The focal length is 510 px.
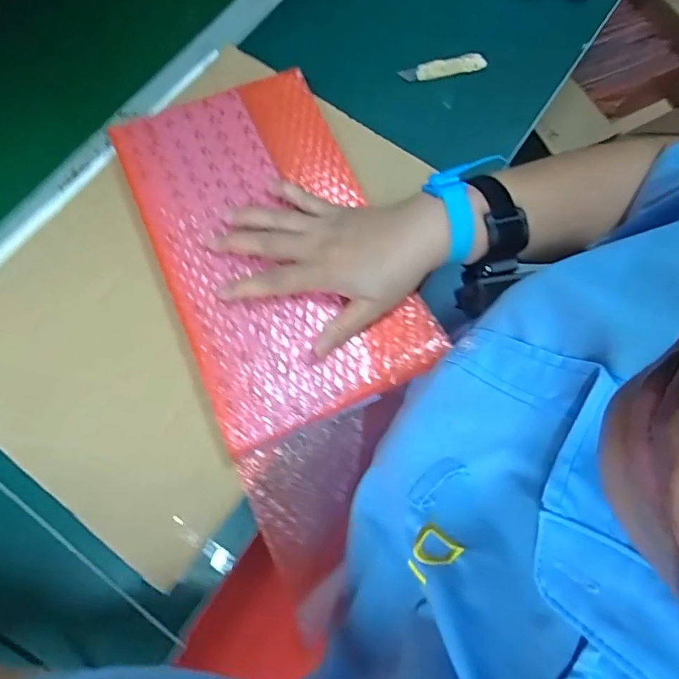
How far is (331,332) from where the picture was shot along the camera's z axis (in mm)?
389

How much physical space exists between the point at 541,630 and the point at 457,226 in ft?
0.89

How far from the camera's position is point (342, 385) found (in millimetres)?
394

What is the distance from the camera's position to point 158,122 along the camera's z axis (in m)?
0.45

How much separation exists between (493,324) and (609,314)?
2.90 inches

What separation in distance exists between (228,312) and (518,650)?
28.5 centimetres

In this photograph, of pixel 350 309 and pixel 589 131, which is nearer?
pixel 350 309

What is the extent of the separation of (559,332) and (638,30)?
137.6 cm

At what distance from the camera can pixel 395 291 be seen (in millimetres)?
393

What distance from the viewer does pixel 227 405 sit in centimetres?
38.4

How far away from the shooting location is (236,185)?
0.43 m

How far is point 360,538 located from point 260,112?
36.7 cm

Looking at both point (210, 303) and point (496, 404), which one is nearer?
point (496, 404)

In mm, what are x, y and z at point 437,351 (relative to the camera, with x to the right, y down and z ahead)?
(76, 9, 406)

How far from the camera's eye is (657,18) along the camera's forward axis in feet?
4.18

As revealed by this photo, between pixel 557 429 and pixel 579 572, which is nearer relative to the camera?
pixel 579 572

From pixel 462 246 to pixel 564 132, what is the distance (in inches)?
33.70

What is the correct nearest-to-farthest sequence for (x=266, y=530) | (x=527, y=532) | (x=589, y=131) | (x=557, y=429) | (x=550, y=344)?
1. (x=527, y=532)
2. (x=557, y=429)
3. (x=550, y=344)
4. (x=266, y=530)
5. (x=589, y=131)

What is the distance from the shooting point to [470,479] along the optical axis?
0.867 feet

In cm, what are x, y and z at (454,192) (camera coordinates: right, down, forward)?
(8.8, -11.4, 39.0)

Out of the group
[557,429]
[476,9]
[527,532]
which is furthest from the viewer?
[476,9]

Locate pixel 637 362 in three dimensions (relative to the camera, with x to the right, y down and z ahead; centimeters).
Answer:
(13.4, 1.0, 24.0)

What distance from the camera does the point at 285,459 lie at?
39.7 cm
